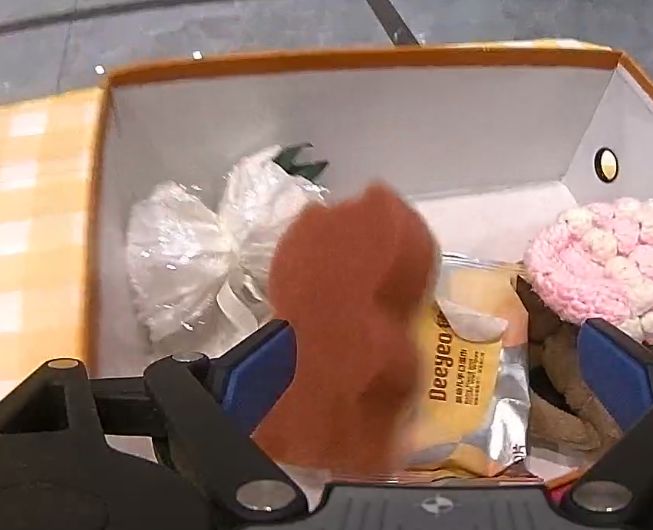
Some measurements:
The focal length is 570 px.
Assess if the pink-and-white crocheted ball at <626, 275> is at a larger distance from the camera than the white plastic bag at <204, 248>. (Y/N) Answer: N
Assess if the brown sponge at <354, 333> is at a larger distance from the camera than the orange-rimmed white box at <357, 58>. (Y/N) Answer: N
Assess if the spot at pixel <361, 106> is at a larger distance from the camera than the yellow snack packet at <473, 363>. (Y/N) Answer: Y
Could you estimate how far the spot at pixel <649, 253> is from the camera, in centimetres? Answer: 22.5 cm
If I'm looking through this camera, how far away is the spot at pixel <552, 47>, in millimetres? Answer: 276 mm
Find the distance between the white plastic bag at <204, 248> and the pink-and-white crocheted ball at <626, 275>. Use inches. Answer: 7.3 in
